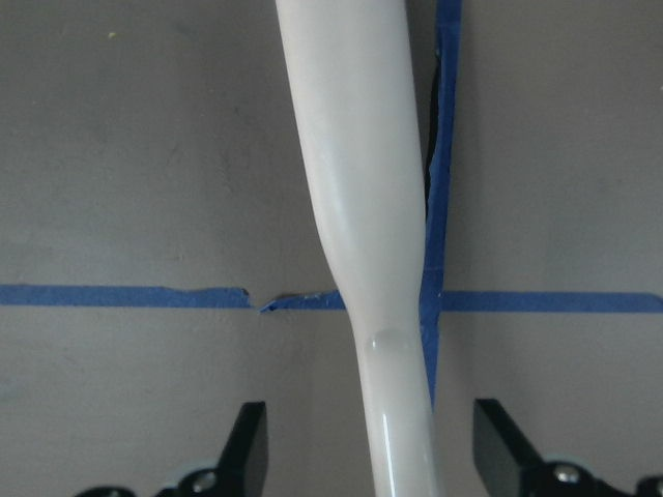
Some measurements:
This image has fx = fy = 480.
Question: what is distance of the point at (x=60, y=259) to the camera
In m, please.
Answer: It's 0.216 metres away.

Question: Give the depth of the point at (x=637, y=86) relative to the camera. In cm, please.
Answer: 19.9 centimetres from the camera.

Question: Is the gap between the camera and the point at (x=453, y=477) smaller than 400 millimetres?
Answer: Yes

